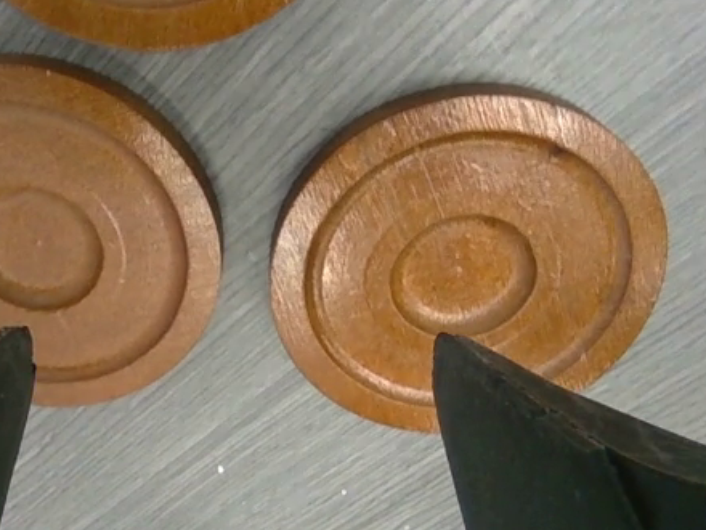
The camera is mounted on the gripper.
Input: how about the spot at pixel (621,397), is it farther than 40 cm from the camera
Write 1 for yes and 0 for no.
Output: 0
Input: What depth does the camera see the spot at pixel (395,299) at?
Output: 20.8 cm.
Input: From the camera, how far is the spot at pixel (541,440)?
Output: 10.1 cm.
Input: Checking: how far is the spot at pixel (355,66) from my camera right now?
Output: 18.0 cm.
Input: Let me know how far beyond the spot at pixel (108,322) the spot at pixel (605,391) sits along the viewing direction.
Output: 4.1 cm.
